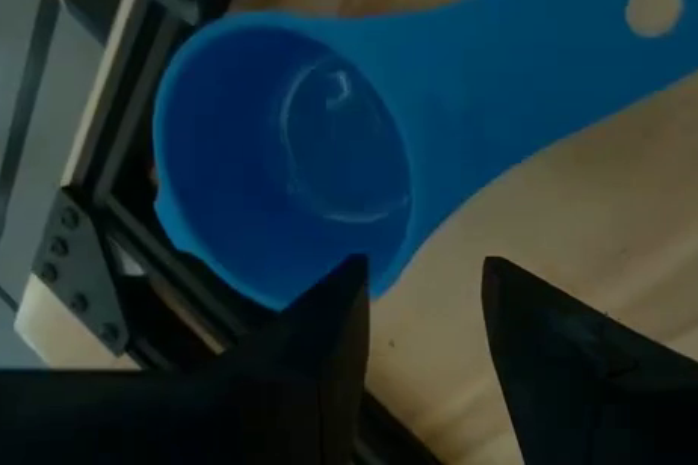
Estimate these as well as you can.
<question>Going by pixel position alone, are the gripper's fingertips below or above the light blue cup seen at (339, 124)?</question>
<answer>The gripper's fingertips appear below the light blue cup seen at (339, 124) in the 2D image.</answer>
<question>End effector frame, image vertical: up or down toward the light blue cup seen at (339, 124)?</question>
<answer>Up, in its own frame.</answer>
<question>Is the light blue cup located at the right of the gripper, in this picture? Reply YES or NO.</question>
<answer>NO</answer>
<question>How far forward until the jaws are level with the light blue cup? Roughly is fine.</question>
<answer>61 mm from the fingertips.</answer>
